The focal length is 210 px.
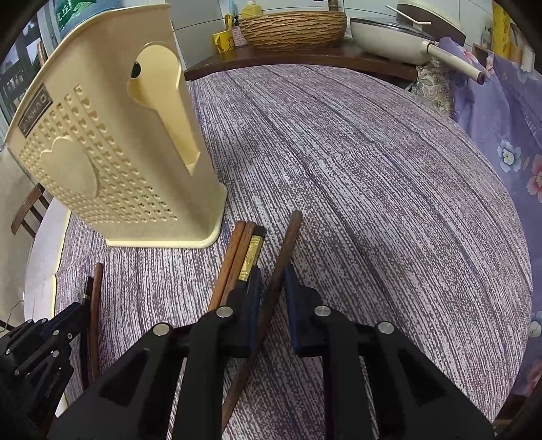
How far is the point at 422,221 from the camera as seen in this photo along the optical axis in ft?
0.436

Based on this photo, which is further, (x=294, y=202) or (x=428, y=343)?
(x=294, y=202)

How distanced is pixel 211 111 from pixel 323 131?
0.574 feet

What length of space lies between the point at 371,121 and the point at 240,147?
161 mm

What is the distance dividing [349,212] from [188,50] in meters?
0.862

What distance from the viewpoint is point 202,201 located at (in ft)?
0.433

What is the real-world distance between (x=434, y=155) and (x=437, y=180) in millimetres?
43

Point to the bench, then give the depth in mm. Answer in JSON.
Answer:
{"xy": [390, 176], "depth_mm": 162}

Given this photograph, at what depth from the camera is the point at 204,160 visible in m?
0.134

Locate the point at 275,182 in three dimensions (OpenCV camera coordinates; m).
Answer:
(0.004, -0.031, 0.174)

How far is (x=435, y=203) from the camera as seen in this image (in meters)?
0.140

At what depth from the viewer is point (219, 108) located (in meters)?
0.278

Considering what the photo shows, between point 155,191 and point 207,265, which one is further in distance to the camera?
point 207,265

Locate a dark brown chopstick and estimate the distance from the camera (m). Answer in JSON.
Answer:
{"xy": [288, 244], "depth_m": 0.138}

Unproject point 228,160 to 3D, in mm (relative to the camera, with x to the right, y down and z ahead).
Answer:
(-43, -59, 201)

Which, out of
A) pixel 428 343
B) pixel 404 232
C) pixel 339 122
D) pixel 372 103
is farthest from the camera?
pixel 372 103

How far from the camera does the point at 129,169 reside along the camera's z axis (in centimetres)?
8.1

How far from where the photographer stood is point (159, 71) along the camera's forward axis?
0.087m

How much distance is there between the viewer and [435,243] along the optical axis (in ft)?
0.397
